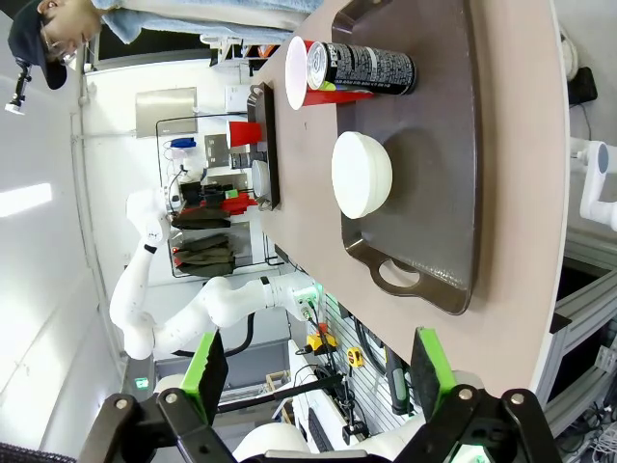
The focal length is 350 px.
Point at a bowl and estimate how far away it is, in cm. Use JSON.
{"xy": [362, 175], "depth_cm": 40.7}
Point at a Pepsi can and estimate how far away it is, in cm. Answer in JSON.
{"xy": [362, 68], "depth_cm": 32.5}
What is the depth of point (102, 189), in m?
3.907
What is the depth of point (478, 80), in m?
0.277
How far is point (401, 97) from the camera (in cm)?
39.2
